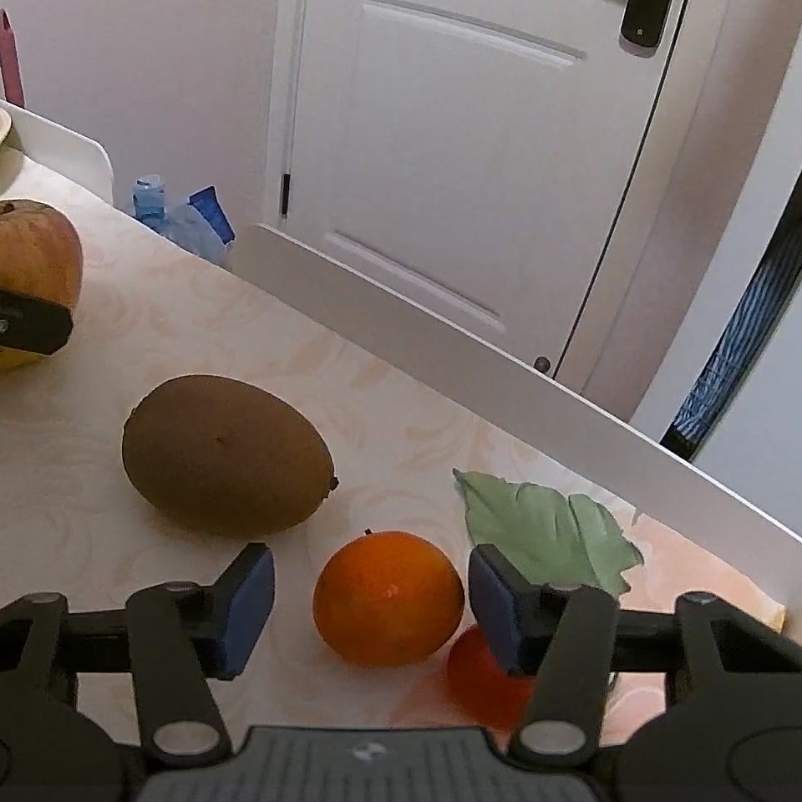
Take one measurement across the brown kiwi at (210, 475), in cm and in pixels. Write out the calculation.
Real size ≈ 4.9 cm
Edge pixels: (173, 522), (276, 396)
Apparent size = √((276 - 173)² + (522 - 396)²) = 163 px
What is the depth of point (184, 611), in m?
0.095
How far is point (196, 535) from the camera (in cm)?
18.7
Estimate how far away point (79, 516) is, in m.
0.184
